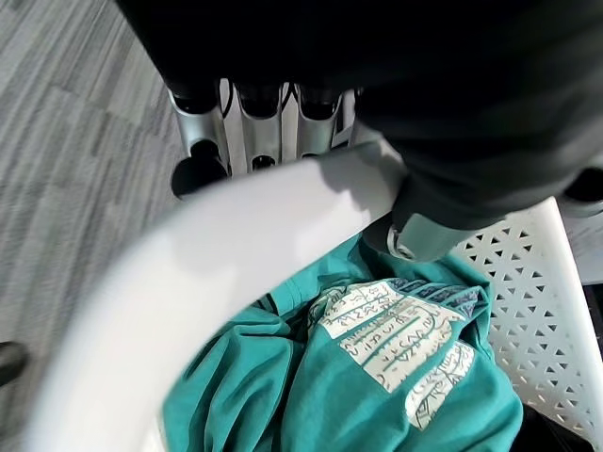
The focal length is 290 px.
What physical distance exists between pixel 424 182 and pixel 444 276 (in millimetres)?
174

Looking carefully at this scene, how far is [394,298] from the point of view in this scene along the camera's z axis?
0.201m

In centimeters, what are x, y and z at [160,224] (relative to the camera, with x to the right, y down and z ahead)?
(-3.1, -0.4, 6.1)

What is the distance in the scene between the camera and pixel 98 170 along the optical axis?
0.640 metres

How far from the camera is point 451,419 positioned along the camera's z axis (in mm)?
153

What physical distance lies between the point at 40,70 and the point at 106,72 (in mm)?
138

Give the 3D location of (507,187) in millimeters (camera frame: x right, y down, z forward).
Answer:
(41, -11, 60)

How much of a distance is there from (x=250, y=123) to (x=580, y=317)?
250mm

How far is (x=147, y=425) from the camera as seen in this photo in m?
0.057

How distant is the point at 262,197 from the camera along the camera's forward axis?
68 millimetres

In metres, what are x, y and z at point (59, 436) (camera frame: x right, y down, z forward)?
(-0.041, 0.032, 0.047)

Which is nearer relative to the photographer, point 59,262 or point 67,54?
point 59,262

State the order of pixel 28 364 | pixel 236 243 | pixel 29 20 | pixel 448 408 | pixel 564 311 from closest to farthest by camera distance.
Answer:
1. pixel 236 243
2. pixel 448 408
3. pixel 564 311
4. pixel 28 364
5. pixel 29 20

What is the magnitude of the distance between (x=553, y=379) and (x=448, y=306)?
0.117 m

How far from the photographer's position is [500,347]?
0.800 ft

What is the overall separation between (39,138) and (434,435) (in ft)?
2.613

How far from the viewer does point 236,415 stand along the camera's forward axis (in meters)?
0.142

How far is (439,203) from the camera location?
78 millimetres

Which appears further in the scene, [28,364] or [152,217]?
[152,217]

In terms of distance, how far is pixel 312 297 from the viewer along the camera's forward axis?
0.202 m

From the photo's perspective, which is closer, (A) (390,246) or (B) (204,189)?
(B) (204,189)

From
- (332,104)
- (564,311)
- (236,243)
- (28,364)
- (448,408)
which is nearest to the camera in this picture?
(236,243)

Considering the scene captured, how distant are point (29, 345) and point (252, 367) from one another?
0.566 m
